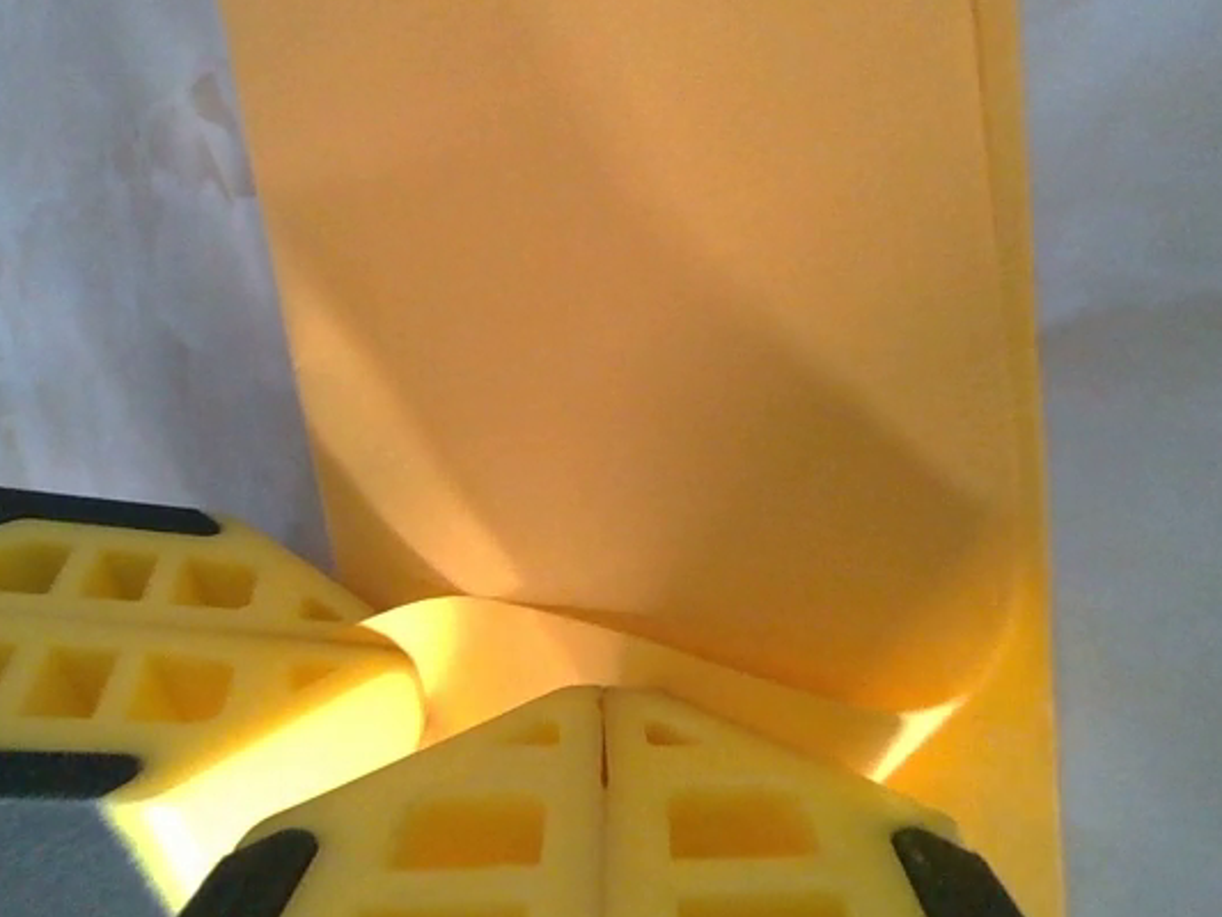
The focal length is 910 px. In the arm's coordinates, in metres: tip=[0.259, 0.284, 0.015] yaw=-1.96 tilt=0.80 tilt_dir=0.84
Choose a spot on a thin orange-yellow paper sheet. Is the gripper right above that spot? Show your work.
Thin orange-yellow paper sheet: at (636, 127)
Spot straight below the gripper: (635, 714)
Gap right in the image ≈ 0.000 m
Gap up in the image ≈ 0.061 m
Image right, in the arm's axes = (cos(yaw), sin(yaw)) = (cos(-1.96), sin(-1.96)) = (-0.379, -0.925)
Image up, in the arm's axes = (-sin(yaw), cos(yaw)) = (0.925, -0.379)
Move = gap right × image right + gap up × image up = 0.000 × (-0.379, -0.925) + 0.061 × (0.925, -0.379) = (0.056, -0.023) m
Target = tip + move = (0.259, 0.284) + (0.056, -0.023) = (0.315, 0.261) m
Length of the move = √(0.056² + (-0.023)²) = 0.061 m
Lined up (within 0.02 m)? 0.061 ≥ 0.02, so no
